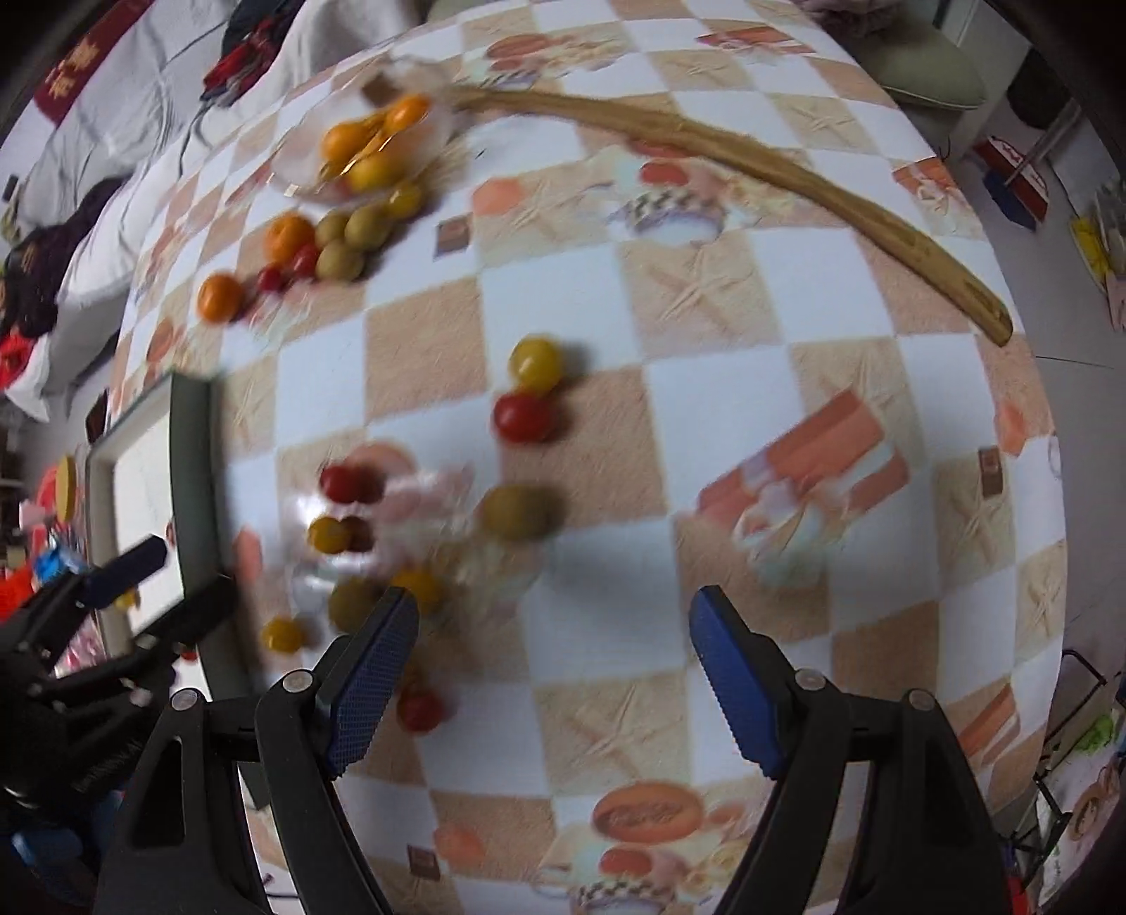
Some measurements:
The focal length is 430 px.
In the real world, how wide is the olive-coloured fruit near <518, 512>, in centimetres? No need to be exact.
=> 2
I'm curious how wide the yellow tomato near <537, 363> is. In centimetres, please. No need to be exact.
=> 2
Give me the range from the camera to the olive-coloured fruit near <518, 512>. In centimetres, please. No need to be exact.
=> 16
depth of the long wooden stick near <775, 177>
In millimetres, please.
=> 159
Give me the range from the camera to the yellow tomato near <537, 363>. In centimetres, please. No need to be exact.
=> 16
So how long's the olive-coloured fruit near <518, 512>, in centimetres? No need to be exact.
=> 4
